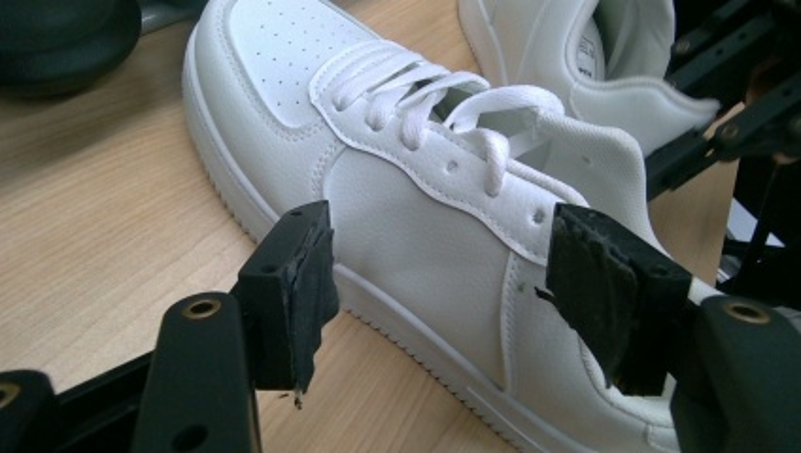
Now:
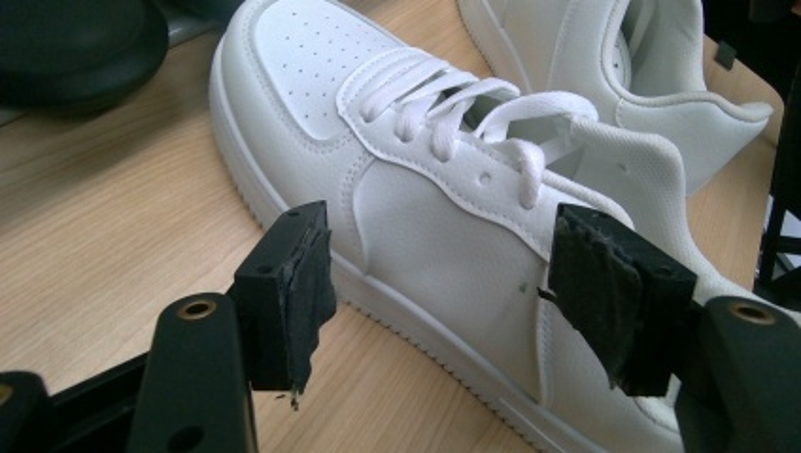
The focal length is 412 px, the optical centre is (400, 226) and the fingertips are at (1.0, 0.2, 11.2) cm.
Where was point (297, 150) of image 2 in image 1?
[268, 137]
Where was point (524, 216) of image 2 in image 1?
[488, 203]
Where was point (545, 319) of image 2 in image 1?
[508, 306]
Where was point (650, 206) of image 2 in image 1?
[613, 199]
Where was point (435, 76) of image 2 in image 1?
[407, 68]
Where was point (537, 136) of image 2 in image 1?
[507, 130]
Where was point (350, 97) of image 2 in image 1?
[323, 86]
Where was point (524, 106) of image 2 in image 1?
[493, 99]
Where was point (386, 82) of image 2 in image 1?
[359, 72]
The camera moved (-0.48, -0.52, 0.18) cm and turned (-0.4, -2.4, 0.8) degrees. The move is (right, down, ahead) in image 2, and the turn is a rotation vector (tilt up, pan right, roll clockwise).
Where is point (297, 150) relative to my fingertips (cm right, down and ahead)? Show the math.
Match in image 1: (268, 137)
Lens distortion: small
Corrected for the turn = (268, 137) rotated by (0.4, 2.4, -0.8) degrees = (285, 137)
Shift in y = 137 - 150 = -13 px
Pixels from centre = 137 - 226 = -89 px
Depth = (focal length * move down - pixels from centre * move ahead) / shift = (412 * (-0.52) - (-89) * 0.18) / (-13) = (-214.24 - (-16.02)) / (-13) = -198.22 / (-13) = 15.2 cm
Right of the camera = (x - centre x) * depth / focal length = (297 - 400) * 15.2 / 412 = -3.8 cm
Down from the camera = (y - centre y) * depth / focal length = (150 - 226) * 15.2 / 412 = -2.8 cm
From the fingertips = (right, down, depth) - fingertips = (-3.8, -2.8, 15.2) - (1.0, 0.2, 11.2) = (-4.8, -3.0, 4.0) cm
Between the fingers? no
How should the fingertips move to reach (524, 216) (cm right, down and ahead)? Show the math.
Match in image 1: (488, 203)
Lens distortion: small
Corrected for the turn = (488, 203) rotated by (0.4, 2.4, -0.8) degrees = (506, 199)
Shift in x = 506 - 524 = -18 px
Pixels from centre = 506 - 400 = 106 px
Depth = (focal length * move right - pixels from centre * move ahead) / shift = (412 * (-0.48) - 106 * 0.18) / (-18) = (-197.76 - 19.08) / (-18) = -216.84 / (-18) = 12.0 cm
Right of the camera = (x - centre x) * depth / focal length = (524 - 400) * 12.0 / 412 = 3.6 cm
Down from the camera = (y - centre y) * depth / focal length = (216 - 226) * 12.0 / 412 = -0.3 cm
From the fingertips = (right, down, depth) - fingertips = (3.6, -0.3, 12.0) - (1.0, 0.2, 11.2) = (2.6, -0.5, 0.8) cm
Between the fingers? maybe
